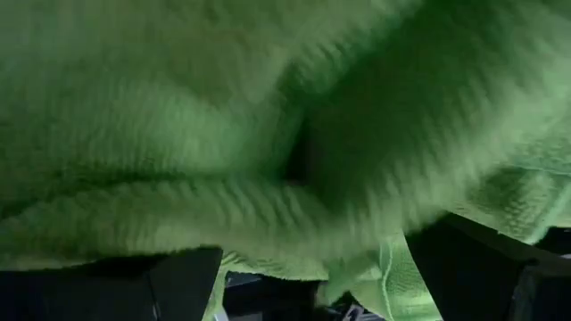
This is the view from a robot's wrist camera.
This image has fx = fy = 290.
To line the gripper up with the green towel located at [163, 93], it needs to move 1.4 in to the left.
